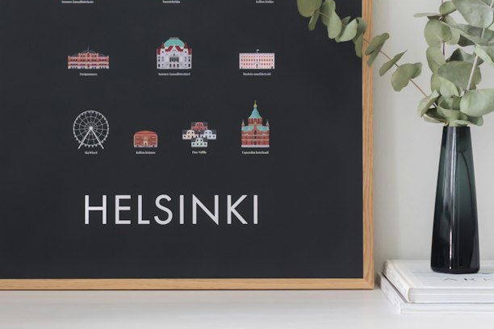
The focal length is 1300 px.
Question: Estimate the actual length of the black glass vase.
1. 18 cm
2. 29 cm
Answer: 1. 18 cm

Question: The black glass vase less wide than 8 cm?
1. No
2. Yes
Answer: 2. Yes

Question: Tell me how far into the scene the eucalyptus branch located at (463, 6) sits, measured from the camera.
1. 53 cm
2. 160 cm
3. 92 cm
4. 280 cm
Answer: 2. 160 cm

